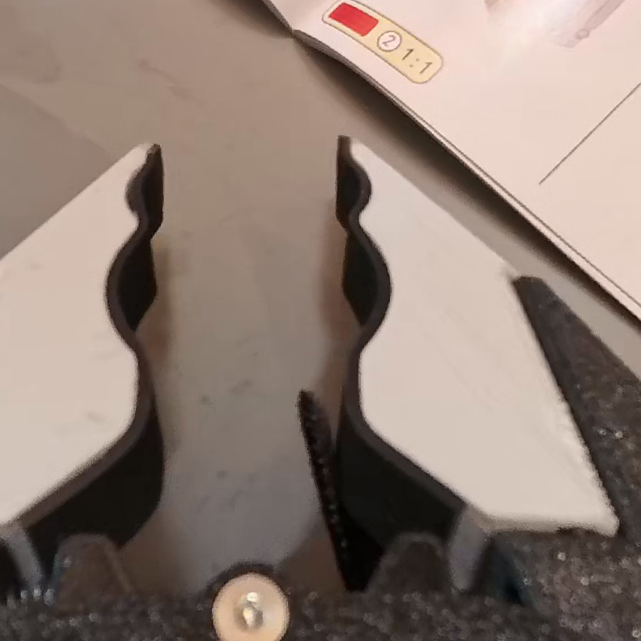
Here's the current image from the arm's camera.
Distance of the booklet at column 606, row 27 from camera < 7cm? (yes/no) no
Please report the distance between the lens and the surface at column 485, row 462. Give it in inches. 2.9in
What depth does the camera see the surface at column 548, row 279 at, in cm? 15.4cm
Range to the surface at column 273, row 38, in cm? 17.8cm
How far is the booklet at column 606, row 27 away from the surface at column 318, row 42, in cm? 7.1cm
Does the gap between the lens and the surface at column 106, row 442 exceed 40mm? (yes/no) yes
